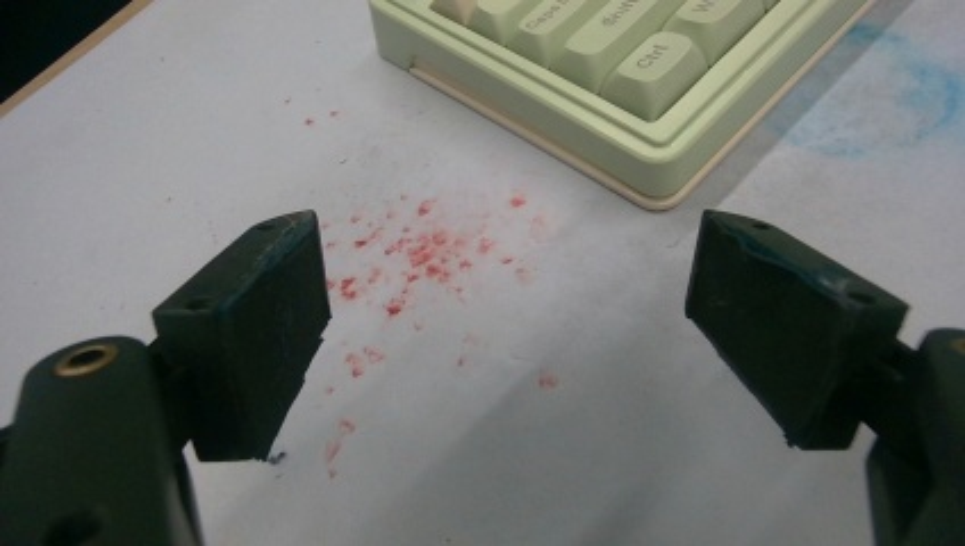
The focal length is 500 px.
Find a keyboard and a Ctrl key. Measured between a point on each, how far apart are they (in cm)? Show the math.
Keyboard: pixel (631, 85), depth ≈ 12.5 cm
Ctrl key: pixel (665, 64), depth ≈ 12.3 cm
Difference across the image ≈ 0.9 cm
Depth difference = 12.5 - 12.3 = 0.2 cm
Total distance = √(difference across the image² + depth difference²) = √(0.9² + 0.2²) = 0.9 cm
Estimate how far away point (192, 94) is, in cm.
25.4
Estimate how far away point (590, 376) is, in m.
0.122
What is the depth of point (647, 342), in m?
0.122
